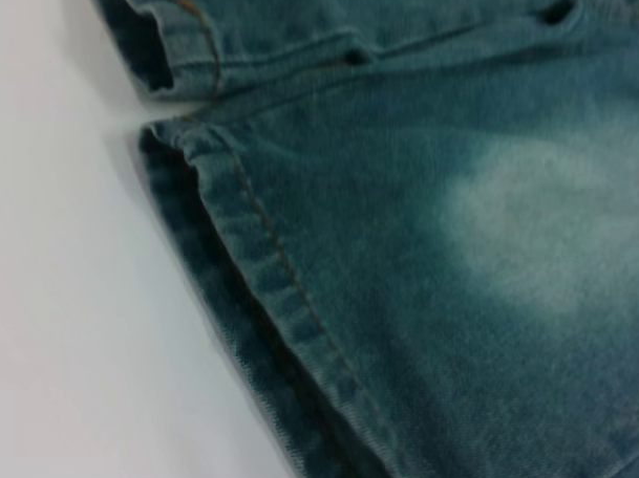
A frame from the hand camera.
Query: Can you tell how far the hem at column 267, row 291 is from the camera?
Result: The hem at column 267, row 291 sits about 19.5 cm away.
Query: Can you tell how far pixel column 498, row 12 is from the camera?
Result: Pixel column 498, row 12 sits about 28.9 cm away.
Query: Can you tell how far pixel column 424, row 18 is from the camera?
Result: Pixel column 424, row 18 sits about 27.5 cm away.
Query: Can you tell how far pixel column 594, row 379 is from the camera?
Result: Pixel column 594, row 379 sits about 23.9 cm away.
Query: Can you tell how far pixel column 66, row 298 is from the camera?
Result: Pixel column 66, row 298 sits about 17.3 cm away.
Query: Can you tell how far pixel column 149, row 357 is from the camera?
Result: Pixel column 149, row 357 sits about 17.5 cm away.
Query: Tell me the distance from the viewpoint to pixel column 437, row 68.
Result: About 25.3 cm from the camera.
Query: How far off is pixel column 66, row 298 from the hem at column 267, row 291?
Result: Looks like 5.7 cm.
